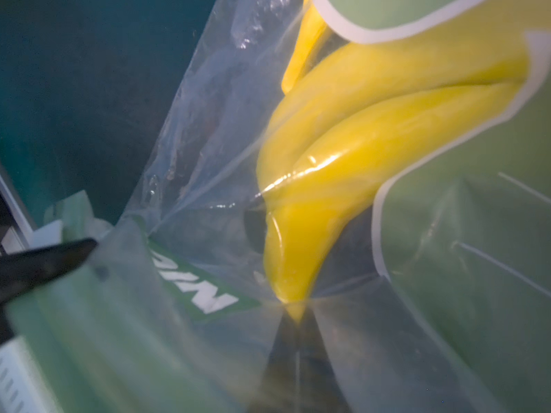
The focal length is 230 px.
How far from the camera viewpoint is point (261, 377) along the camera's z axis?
0.079m

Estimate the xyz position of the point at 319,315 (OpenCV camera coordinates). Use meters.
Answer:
(0.018, 0.041, 0.094)

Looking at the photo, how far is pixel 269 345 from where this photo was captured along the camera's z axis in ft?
0.284

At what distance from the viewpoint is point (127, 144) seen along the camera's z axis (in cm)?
19.0

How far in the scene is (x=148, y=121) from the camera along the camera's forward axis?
182 mm

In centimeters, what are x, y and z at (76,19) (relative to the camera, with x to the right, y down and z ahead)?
(-16.9, -14.8, 20.4)

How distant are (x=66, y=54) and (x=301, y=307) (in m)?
0.274

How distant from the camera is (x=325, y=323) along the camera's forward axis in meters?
0.093

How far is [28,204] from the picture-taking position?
232 mm

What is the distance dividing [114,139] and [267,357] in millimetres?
196

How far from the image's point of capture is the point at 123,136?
19.1 centimetres

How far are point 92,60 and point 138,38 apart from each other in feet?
0.164

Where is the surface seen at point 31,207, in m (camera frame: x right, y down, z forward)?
(-0.225, 0.001, 0.231)

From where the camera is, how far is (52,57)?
0.215 metres

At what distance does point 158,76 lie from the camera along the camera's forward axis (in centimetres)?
17.6
